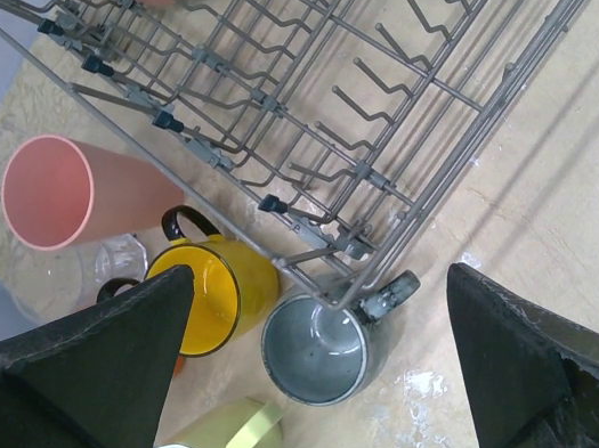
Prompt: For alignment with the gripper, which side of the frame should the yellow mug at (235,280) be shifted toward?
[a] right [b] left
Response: a

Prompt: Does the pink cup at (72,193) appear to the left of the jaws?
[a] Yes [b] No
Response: a

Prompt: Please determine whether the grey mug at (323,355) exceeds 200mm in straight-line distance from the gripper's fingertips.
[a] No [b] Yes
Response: b

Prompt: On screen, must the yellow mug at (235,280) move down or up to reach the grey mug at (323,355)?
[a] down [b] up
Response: a

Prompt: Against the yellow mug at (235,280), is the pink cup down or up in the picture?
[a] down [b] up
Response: b

